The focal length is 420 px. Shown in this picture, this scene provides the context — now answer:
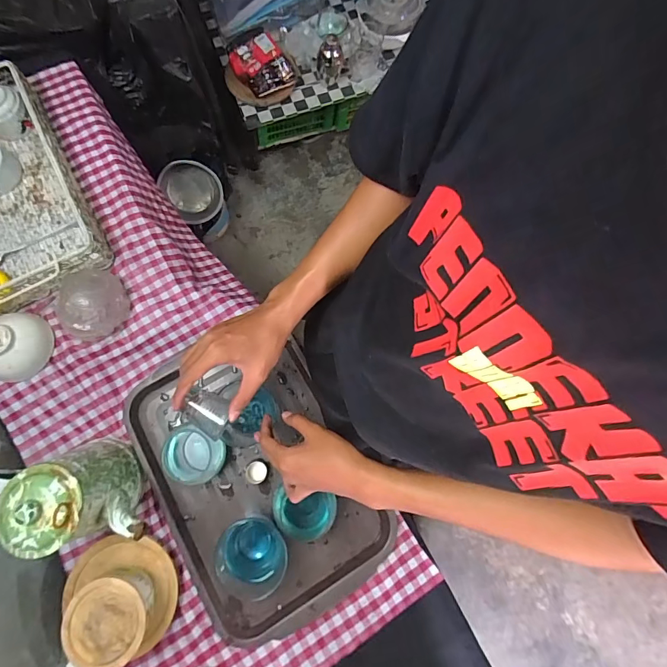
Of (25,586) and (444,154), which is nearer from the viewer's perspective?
(444,154)

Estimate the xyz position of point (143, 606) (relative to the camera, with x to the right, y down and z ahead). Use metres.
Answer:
(-0.247, 0.341, 0.558)

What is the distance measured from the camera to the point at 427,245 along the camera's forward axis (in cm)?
31.0

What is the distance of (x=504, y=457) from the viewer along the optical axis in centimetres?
31.6

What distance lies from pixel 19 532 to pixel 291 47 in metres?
1.324

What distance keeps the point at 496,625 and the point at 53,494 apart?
1385mm

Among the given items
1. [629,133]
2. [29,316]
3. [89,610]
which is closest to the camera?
[629,133]

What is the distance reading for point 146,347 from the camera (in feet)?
2.285

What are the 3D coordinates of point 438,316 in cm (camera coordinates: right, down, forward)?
(7.5, -1.6, 31.9)

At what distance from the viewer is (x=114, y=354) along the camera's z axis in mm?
682

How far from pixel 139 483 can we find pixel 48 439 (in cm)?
17.4

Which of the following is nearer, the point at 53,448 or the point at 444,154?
the point at 444,154

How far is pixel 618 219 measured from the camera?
18.2 centimetres

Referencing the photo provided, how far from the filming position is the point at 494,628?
1.392 meters

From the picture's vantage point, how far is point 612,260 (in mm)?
188

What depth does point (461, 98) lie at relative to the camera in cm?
22.6

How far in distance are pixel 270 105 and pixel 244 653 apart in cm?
126.2

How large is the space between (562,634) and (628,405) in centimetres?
155.4

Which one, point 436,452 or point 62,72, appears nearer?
point 436,452

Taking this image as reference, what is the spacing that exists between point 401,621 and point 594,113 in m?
0.716

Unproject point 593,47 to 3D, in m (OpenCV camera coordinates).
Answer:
(0.108, -0.122, 0.173)

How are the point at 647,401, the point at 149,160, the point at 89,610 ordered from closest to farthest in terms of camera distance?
the point at 647,401, the point at 89,610, the point at 149,160

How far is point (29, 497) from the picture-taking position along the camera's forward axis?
469 mm
